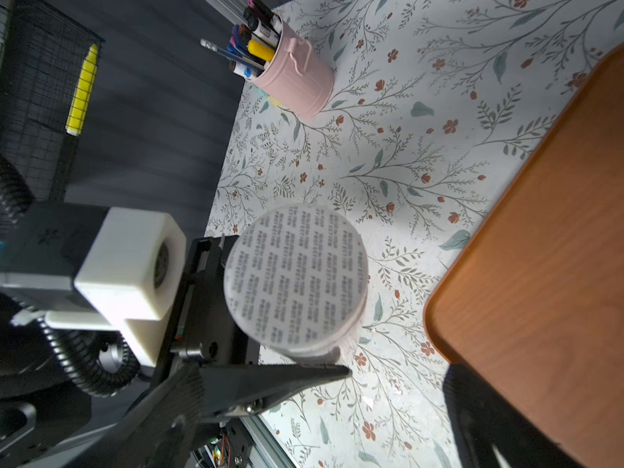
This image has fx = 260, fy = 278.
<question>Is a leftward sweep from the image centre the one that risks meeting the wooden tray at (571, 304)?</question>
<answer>No.</answer>
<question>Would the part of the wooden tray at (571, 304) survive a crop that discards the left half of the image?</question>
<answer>Yes.</answer>
